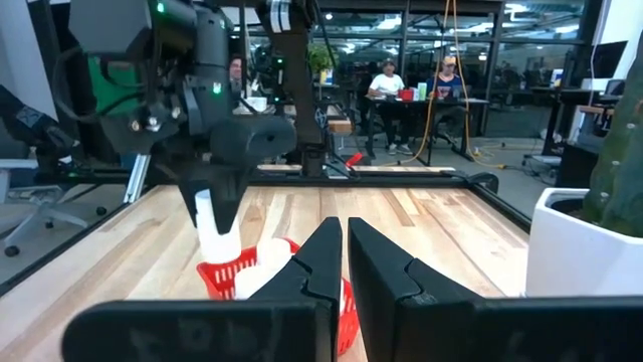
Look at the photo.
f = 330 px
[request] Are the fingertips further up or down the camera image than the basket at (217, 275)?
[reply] Up.
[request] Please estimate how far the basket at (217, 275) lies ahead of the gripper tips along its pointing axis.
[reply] Around 18.5 cm.
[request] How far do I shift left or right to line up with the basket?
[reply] Left by 11.4 cm.
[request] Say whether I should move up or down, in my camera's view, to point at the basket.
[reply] Down.
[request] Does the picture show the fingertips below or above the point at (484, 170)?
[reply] Below.
